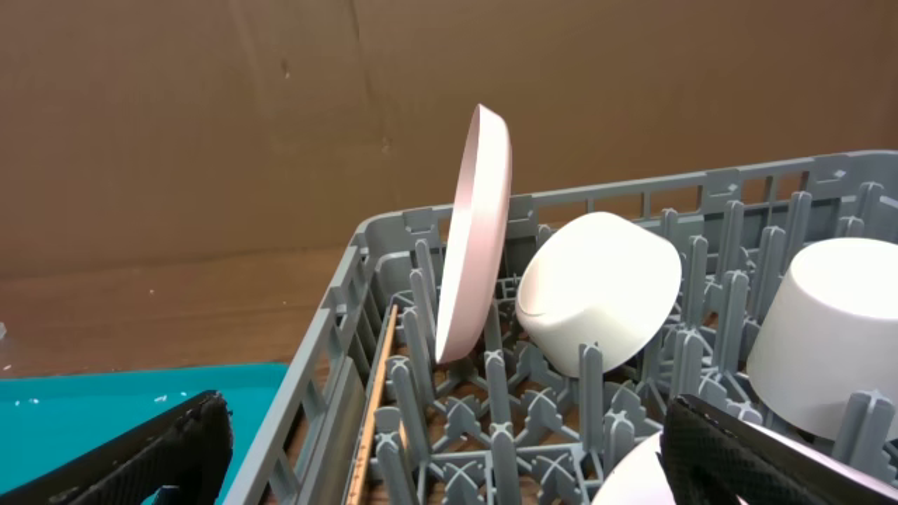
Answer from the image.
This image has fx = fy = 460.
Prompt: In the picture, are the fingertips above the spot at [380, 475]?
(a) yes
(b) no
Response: a

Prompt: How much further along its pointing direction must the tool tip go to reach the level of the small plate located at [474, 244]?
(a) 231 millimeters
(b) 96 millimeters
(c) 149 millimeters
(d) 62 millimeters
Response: c

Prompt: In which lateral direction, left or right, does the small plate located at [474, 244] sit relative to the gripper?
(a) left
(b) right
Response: b

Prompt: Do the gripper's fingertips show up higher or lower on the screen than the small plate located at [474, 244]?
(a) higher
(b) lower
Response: b

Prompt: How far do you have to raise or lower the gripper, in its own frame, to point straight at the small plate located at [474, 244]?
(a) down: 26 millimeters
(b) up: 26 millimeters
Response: a

